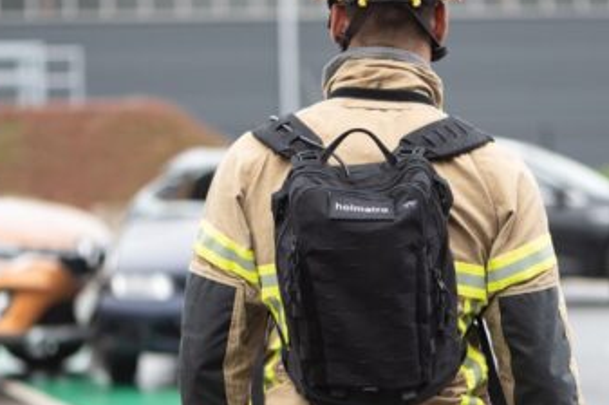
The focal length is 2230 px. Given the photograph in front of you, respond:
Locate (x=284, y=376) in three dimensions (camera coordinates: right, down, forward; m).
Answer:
(-0.03, 0.28, 3.64)

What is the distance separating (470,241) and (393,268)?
25cm

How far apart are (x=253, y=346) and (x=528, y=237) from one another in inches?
19.4

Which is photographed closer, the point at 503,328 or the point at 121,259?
the point at 503,328

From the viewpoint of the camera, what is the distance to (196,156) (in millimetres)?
15905

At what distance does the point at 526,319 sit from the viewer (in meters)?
3.60

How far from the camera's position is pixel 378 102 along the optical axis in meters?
3.70

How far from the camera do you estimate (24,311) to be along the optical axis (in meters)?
13.8

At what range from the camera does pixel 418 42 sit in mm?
3756

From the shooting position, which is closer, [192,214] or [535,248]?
[535,248]

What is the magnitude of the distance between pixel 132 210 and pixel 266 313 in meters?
11.4

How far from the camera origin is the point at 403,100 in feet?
12.1

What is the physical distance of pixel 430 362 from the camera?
3459mm

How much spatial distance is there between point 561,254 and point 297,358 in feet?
56.7

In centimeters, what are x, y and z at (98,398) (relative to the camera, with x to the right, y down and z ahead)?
(-127, 120, 1371)

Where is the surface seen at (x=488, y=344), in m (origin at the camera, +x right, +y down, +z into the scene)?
(0.30, 0.23, 3.67)

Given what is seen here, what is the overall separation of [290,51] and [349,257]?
159 ft

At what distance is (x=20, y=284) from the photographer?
45.2 feet

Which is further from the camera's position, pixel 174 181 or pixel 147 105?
pixel 147 105

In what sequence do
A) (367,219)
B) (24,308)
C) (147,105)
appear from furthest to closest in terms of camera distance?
(147,105)
(24,308)
(367,219)

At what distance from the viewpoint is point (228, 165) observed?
3707 millimetres

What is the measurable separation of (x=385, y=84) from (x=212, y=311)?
0.47 m

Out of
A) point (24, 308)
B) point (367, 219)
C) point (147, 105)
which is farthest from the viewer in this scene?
point (147, 105)
